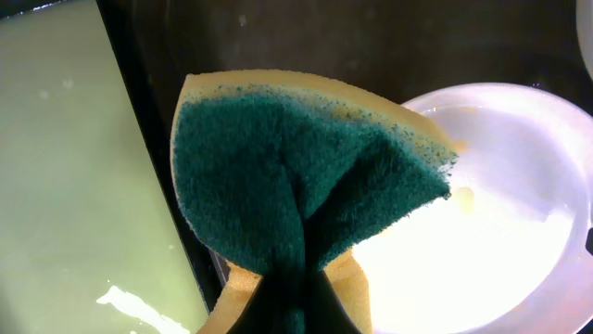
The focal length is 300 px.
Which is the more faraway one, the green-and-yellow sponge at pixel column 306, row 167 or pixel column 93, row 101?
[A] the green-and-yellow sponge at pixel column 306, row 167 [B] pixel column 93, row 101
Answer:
[B]
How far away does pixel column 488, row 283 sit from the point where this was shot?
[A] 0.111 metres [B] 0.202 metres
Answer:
[B]
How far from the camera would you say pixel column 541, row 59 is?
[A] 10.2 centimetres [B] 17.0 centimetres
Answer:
[B]
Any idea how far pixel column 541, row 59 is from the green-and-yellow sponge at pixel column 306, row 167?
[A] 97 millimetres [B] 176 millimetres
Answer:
[B]
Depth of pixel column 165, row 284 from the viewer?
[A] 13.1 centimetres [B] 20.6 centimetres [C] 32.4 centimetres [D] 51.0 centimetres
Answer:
[B]
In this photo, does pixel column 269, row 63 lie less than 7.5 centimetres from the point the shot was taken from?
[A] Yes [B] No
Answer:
[B]
